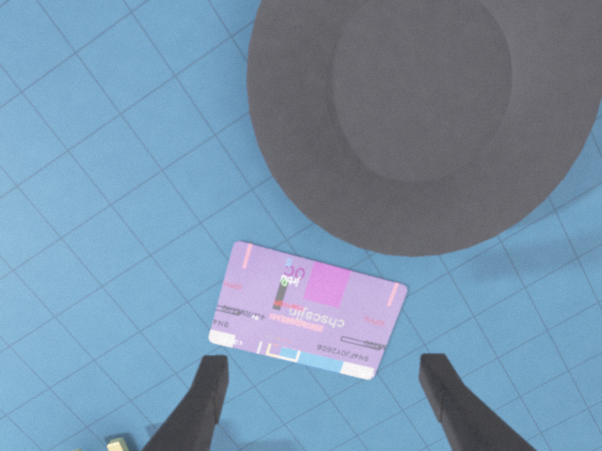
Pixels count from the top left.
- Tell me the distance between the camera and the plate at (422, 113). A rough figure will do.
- 17cm, roughly.
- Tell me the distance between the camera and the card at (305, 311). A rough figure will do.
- 19cm, roughly.
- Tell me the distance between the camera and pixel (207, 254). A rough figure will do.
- 18cm, roughly.
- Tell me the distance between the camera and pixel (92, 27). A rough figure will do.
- 16cm, roughly.
